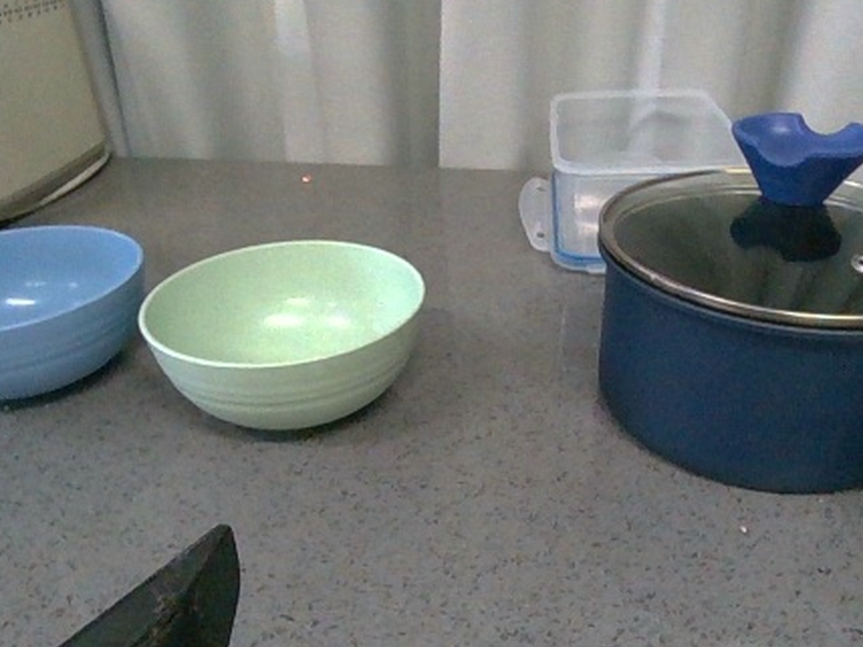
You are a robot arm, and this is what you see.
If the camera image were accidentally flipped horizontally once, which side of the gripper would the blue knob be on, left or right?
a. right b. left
b.
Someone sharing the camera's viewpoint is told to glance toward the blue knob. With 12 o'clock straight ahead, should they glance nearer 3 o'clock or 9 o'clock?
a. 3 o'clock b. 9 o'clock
a.
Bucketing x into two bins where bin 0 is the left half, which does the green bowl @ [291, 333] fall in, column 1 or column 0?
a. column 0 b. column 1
a.
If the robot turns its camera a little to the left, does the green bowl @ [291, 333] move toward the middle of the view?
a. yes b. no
a.
